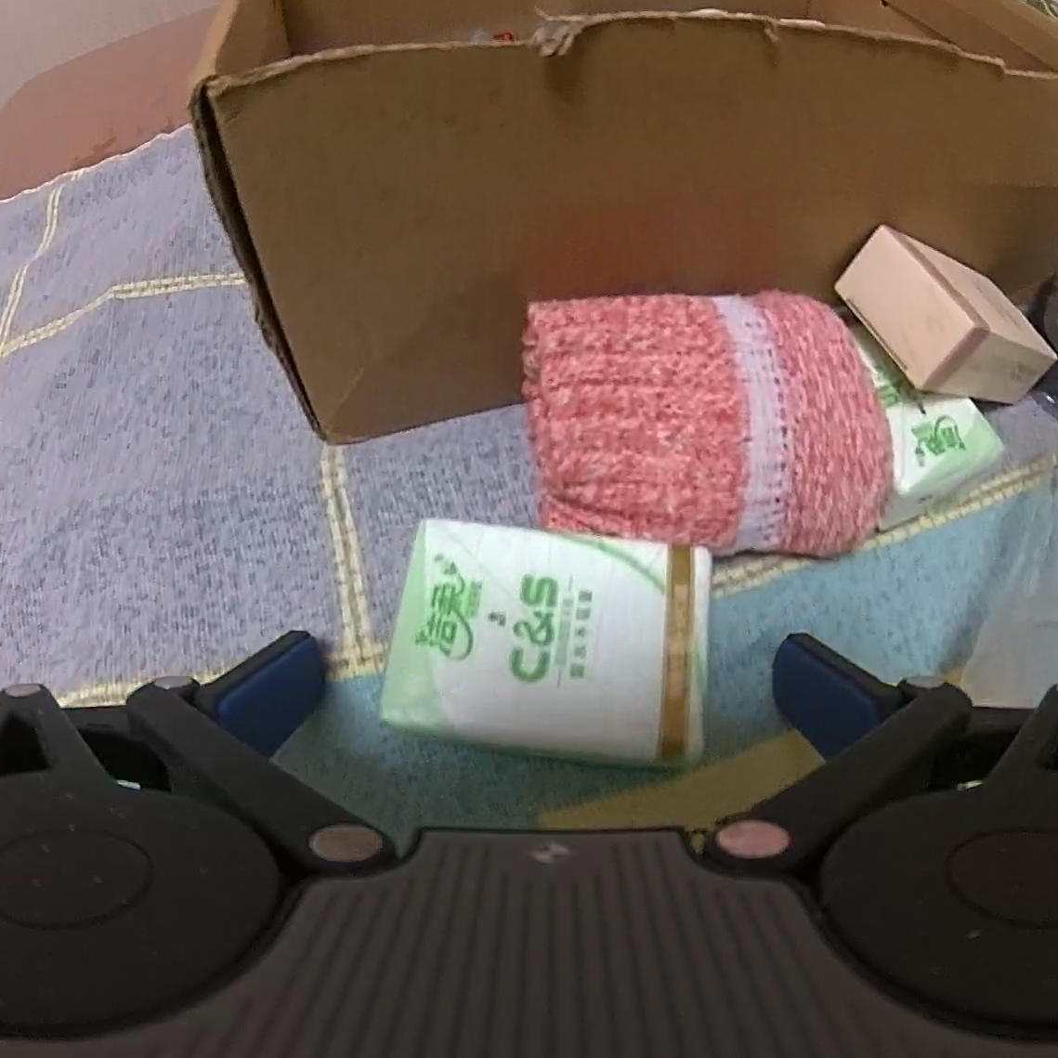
the green-printed tissue pack near x=534, y=640 aperture needed = 6.2cm
the cardboard box near x=410, y=179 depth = 12.2cm
the green-printed tissue pack near x=534, y=640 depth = 13.3cm
Euclidean the cardboard box near x=410, y=179–the green-printed tissue pack near x=534, y=640 = 9.2cm
